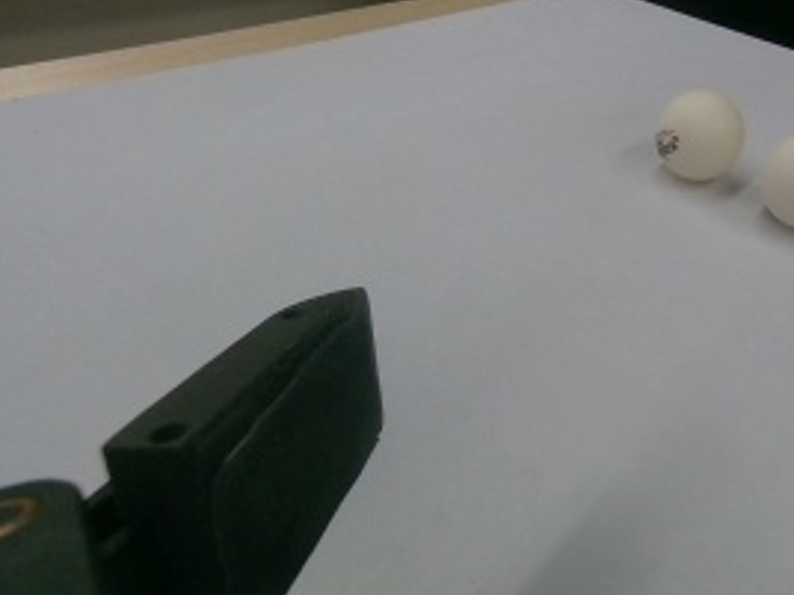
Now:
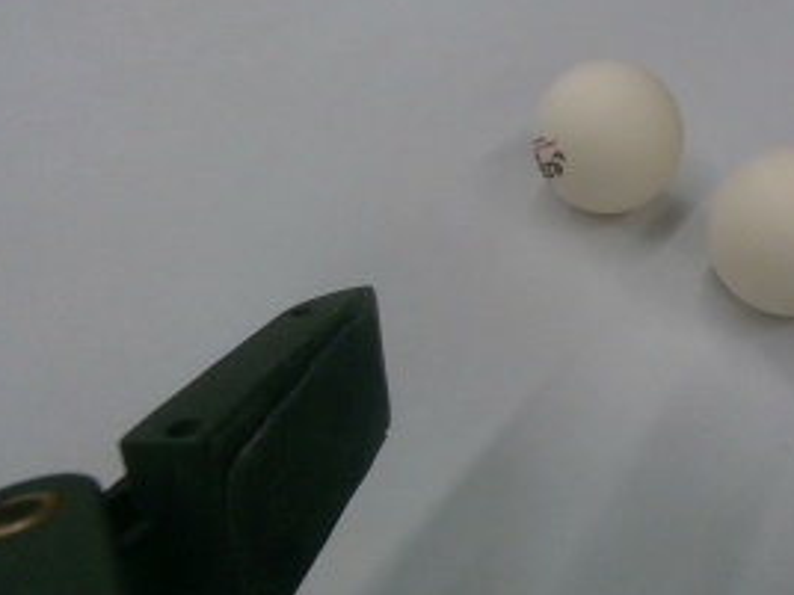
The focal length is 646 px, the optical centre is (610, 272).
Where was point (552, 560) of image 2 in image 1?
[686, 322]
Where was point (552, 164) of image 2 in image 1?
[670, 144]
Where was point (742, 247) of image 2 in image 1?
[782, 184]
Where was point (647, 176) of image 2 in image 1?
[725, 154]
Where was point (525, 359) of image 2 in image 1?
[659, 245]
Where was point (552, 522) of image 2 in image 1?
[684, 308]
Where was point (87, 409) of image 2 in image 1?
[431, 249]
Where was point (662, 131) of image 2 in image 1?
[734, 129]
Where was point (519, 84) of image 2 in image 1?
[632, 117]
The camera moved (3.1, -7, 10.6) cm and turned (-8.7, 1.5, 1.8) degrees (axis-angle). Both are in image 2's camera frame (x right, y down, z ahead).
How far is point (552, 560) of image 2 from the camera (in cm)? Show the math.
Same point in image 1: (686, 322)
Lens distortion: small
With the camera's turn undone = (686, 322) rotated by (8.7, -1.5, -1.8) degrees = (669, 222)
Disparity in y = 222 - 560 = -338 px
Pixels from centre = 222 - 272 = -50 px
Depth = (focal length * move down - pixels from centre * move ahead) / disparity = (646 * (-7) - (-50) * 10.6) / (-338) = (-4522 - (-530)) / (-338) = -3992 / (-338) = 11.8 cm
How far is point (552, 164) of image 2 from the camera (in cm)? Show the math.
Same point in image 1: (670, 144)
Lens distortion: small
With the camera's turn undone = (670, 144) rotated by (8.7, -1.5, -1.8) degrees = (649, 37)
Disparity in y = 37 - 164 = -127 px
Pixels from centre = 37 - 272 = -235 px
Depth = (focal length * move down - pixels from centre * move ahead) / disparity = (646 * (-7) - (-235) * 10.6) / (-127) = (-4522 - (-2491)) / (-127) = -2031 / (-127) = 16.0 cm
